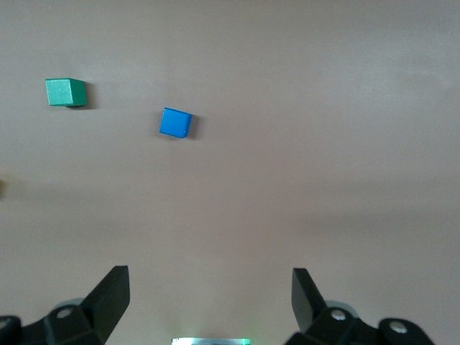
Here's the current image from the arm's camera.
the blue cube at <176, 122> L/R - left
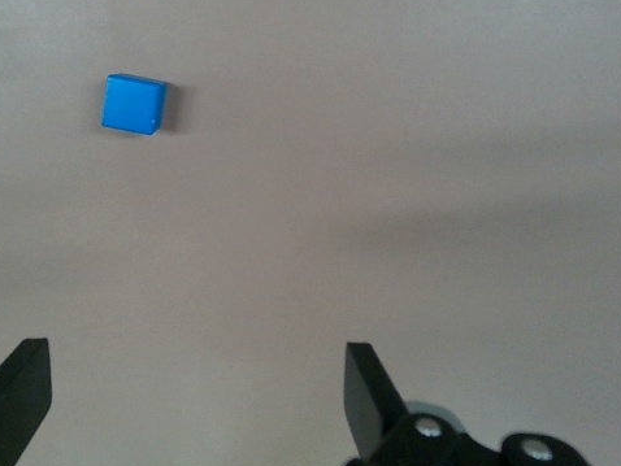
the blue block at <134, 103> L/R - left
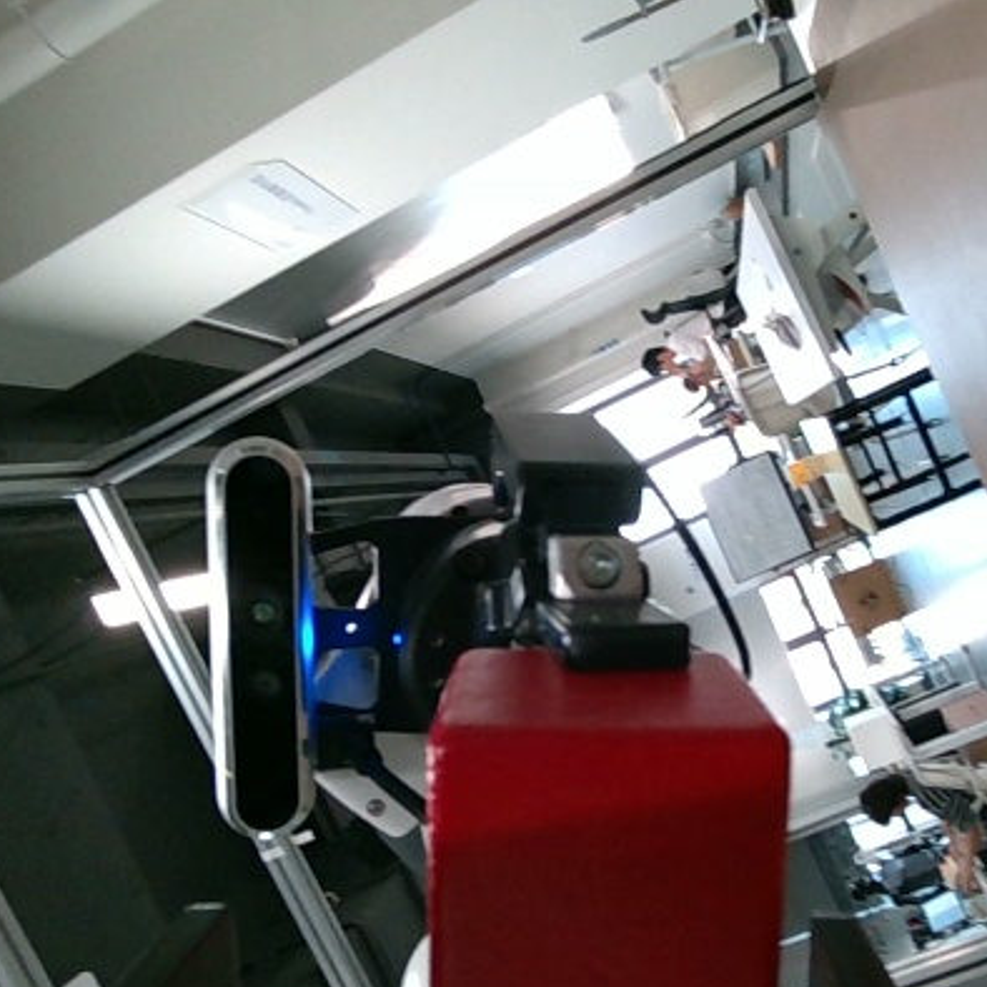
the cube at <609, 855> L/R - right
